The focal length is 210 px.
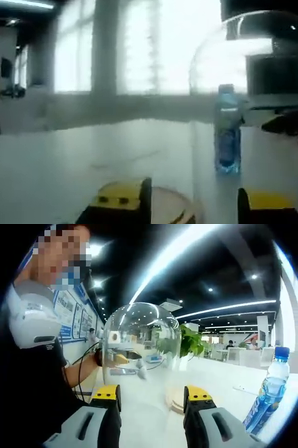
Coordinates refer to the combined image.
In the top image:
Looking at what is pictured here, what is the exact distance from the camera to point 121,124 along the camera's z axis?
1.315m

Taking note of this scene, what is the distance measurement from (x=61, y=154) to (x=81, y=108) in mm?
2566

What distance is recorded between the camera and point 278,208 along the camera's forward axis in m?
0.078

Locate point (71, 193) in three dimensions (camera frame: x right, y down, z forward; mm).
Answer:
(-172, 172, 406)

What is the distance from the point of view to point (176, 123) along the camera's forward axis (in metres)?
1.263

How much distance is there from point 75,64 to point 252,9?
2928 millimetres

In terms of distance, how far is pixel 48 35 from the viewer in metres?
4.282

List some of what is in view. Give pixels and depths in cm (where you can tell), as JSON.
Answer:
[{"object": "blue-labelled Mizone bottle", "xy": [226, 144]}, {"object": "white table", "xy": [54, 169], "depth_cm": 53.5}]

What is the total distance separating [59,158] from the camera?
0.634m

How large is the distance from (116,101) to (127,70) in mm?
403

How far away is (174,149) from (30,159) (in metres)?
0.497

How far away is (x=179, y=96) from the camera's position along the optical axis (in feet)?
6.156

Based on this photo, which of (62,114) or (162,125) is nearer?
(162,125)

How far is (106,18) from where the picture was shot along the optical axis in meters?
2.652

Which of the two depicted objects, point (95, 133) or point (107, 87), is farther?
point (107, 87)

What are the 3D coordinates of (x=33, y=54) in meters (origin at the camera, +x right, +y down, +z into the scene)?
(-2.985, -1.303, 4.609)

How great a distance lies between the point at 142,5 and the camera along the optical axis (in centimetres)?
216.2

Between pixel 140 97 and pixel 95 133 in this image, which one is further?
pixel 140 97
